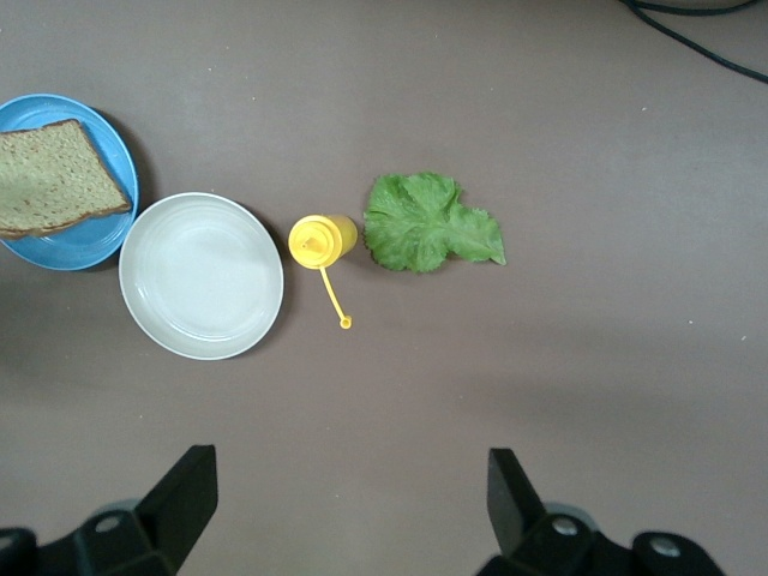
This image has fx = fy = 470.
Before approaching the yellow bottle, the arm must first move 4.3 cm left and 7.5 cm up.
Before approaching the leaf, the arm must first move 4.8 cm right and 9.4 cm up.
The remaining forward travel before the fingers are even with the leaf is 37.2 cm.
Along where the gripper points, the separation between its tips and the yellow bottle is 23.9 cm.
